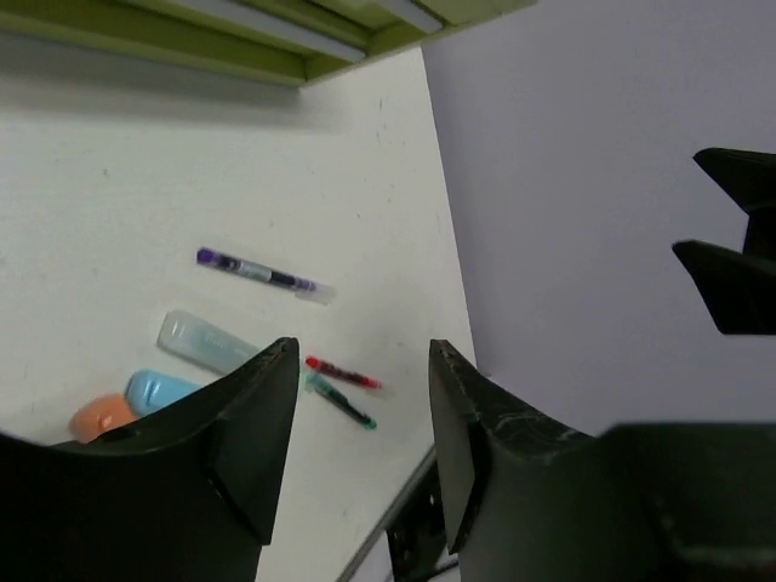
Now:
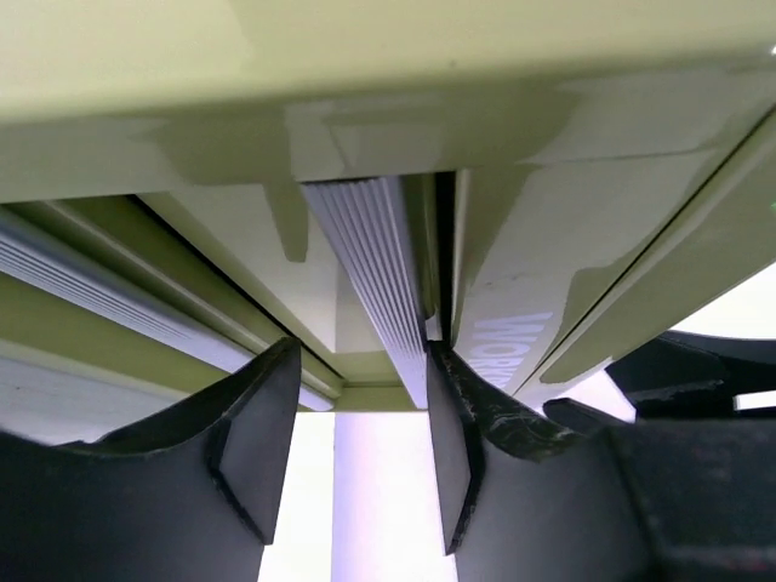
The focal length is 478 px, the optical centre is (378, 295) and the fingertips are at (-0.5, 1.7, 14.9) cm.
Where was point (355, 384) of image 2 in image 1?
[377, 30]
